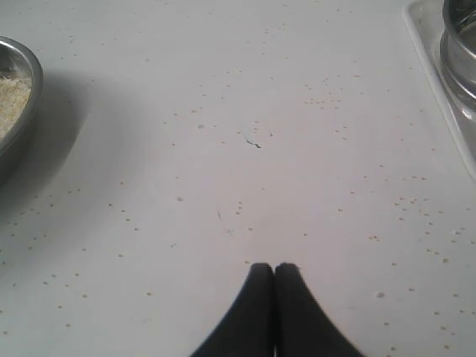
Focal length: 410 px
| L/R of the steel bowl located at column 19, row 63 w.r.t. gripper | left |
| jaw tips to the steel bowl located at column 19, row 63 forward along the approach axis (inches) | 10.9 |
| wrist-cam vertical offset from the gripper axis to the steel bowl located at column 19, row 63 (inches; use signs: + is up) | 1.6 |
